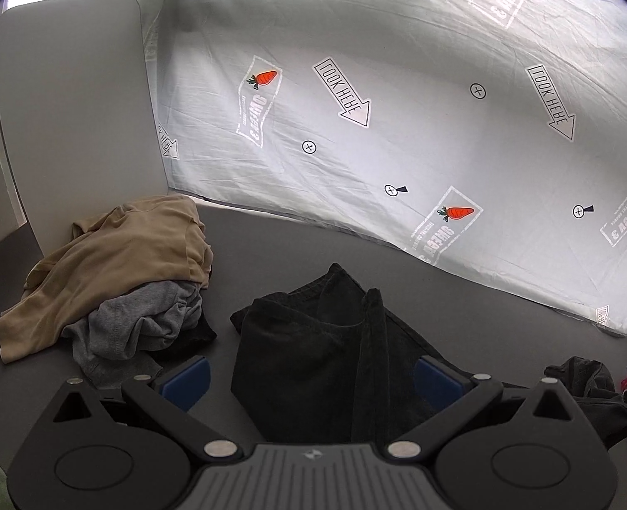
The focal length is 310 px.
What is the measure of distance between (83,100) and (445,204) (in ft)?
2.54

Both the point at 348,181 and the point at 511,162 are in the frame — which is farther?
the point at 348,181

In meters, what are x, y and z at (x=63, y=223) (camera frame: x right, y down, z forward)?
(-0.487, -0.075, 0.467)

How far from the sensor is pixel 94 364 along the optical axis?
1.070ft

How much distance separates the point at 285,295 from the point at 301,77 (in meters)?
0.43

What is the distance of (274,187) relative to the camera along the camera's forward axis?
732mm

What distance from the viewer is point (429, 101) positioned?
1.615 ft

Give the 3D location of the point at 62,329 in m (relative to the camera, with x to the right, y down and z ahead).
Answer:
(-0.387, 0.104, 0.355)

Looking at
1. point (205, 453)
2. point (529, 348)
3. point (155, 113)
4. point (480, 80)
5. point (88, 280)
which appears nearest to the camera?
point (205, 453)

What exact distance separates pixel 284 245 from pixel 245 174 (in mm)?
214

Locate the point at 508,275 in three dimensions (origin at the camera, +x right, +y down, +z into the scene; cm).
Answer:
(45.5, 3.8, 63.0)

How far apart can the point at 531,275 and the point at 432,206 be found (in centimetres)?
29.9

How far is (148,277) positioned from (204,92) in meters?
0.47

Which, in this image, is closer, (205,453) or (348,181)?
(205,453)

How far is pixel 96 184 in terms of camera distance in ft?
1.76

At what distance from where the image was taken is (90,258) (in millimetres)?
395

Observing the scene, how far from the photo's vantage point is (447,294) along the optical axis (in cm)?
62.0

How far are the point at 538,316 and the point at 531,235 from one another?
23.0 centimetres

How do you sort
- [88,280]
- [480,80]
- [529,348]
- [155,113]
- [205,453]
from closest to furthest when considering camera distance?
1. [205,453]
2. [88,280]
3. [480,80]
4. [529,348]
5. [155,113]

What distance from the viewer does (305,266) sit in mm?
621

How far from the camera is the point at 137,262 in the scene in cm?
40.0

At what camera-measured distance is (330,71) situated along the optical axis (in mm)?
526

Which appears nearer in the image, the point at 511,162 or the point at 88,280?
the point at 88,280
